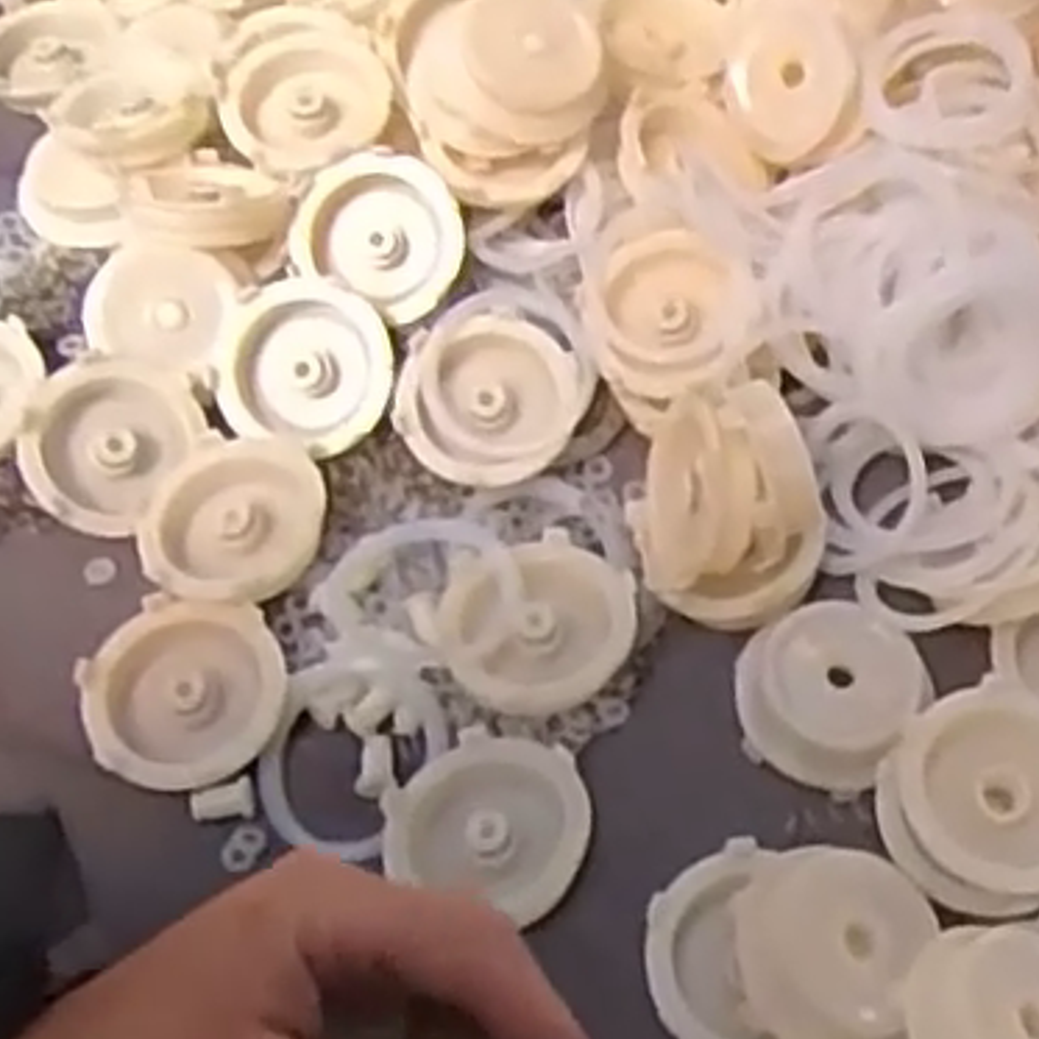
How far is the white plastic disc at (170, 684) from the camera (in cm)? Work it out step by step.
Edges: (77, 689), (288, 689)
Physical size ≈ 5.8 cm
Size in the image = 288 − 77 = 211 px
Focal length ≈ 1640 px
Depth = focal length × physical size / size in the image = 1640 × 5.8 / 211 = 45.1 cm
